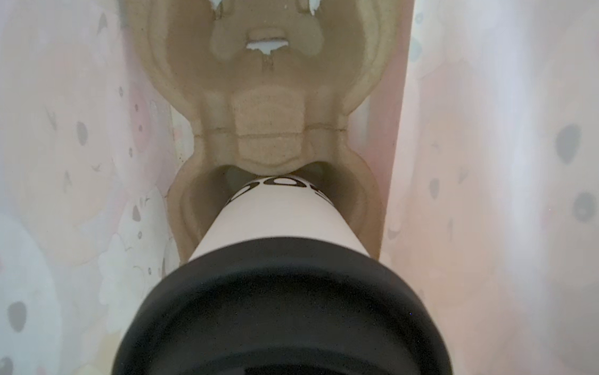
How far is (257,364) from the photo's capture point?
0.063 m

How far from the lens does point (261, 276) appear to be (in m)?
0.072

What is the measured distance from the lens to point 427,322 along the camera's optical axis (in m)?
0.078

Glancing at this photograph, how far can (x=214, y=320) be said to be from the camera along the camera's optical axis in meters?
0.069

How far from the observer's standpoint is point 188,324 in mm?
71

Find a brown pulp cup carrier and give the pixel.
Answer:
(263, 34)

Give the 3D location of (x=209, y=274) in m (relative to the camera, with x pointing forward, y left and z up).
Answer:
(0.072, 0.019, -0.017)

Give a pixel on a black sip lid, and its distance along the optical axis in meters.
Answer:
[279,351], 0.062 meters

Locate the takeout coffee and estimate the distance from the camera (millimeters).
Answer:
[277, 240], 76 millimeters

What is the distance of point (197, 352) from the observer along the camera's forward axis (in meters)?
0.065

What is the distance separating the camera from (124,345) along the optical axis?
0.250ft

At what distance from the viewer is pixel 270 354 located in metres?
0.063

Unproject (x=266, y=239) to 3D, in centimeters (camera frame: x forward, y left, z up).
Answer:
(7.6, 0.7, -1.1)
